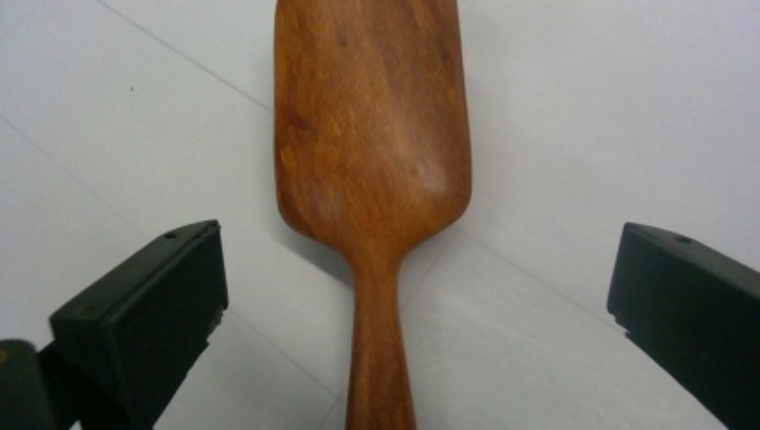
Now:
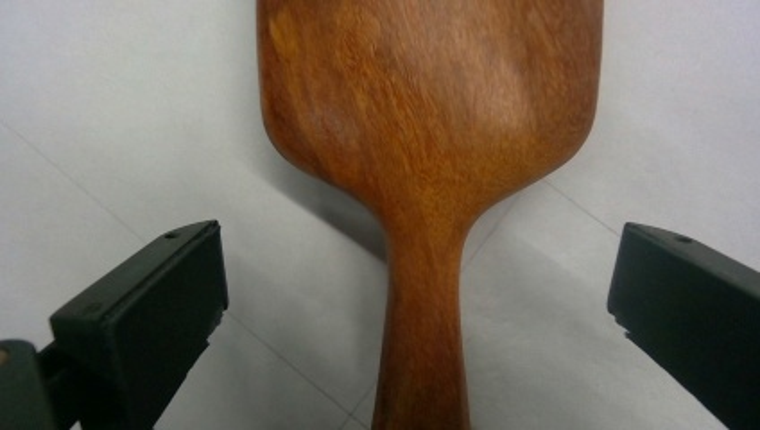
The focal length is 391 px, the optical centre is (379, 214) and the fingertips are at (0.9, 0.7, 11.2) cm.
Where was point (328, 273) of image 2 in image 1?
[318, 299]
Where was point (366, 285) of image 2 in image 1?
[342, 306]
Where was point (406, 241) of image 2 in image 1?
[361, 272]
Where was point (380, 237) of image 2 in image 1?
[348, 272]
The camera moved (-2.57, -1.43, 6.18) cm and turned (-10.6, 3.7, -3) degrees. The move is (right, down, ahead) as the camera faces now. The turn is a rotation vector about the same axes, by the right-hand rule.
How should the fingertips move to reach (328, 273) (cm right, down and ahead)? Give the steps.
In image 1: (318, 299)
Lens distortion: small
Without the rotation = (318, 299) rotated by (10.6, -3.7, 3) degrees = (291, 222)
Shift in y = 222 - 273 = -51 px
Pixels from centre = 222 - 214 = 8 px
Depth = (focal length × move down - pixels from centre × move ahead) / shift = (391 × (-1.43) - 8 × 6.18) / (-51) = (-559.13 - 49.44) / (-51) = -608.57 / (-51) = 11.9 cm
Right of the camera = (x - centre x) × depth / focal length = (328 - 379) × 11.9 / 391 = -1.6 cm
Down from the camera = (y - centre y) × depth / focal length = (273 - 214) × 11.9 / 391 = 1.8 cm
Offset = (right, down, depth) - fingertips = (-1.6, 1.8, 11.9) - (0.9, 0.7, 11.2) = (-2.5, 1.1, 0.7) cm
Between the fingers? maybe
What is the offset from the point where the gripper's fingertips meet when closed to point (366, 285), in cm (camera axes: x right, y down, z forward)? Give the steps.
In image 1: (342, 306)
Lens distortion: small
Without the rotation = (342, 306) rotated by (10.6, -3.7, 3) degrees = (315, 230)
Shift in y = 230 - 285 = -55 px
Pixels from centre = 230 - 214 = 16 px
Depth = (focal length × move down - pixels from centre × move ahead) / shift = (391 × (-1.43) - 16 × 6.18) / (-55) = (-559.13 - 98.88) / (-55) = -658.01 / (-55) = 12.0 cm
Right of the camera = (x - centre x) × depth / focal length = (366 - 379) × 12.0 / 391 = -0.4 cm
Down from the camera = (y - centre y) × depth / focal length = (285 - 214) × 12.0 / 391 = 2.2 cm
Offset = (right, down, depth) - fingertips = (-0.4, 2.2, 12.0) - (0.9, 0.7, 11.2) = (-1.3, 1.5, 0.8) cm
Between the fingers? maybe
